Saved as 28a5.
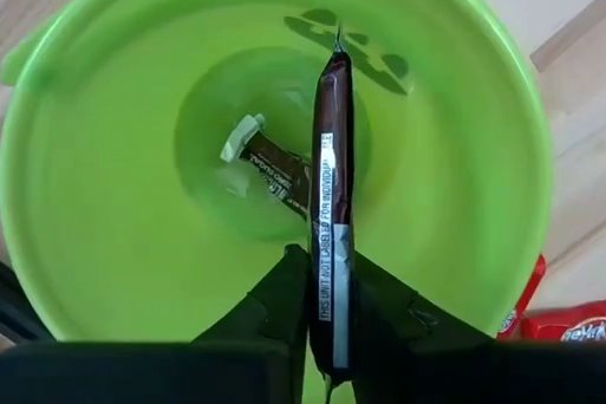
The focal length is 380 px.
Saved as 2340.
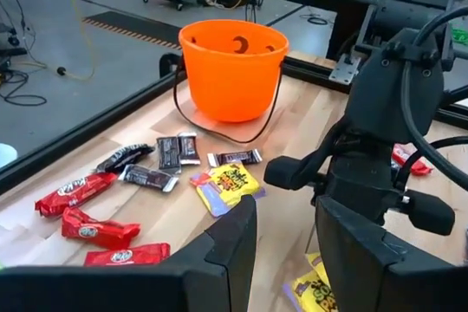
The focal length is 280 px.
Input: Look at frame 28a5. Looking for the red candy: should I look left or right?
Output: right
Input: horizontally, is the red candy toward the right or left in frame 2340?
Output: left
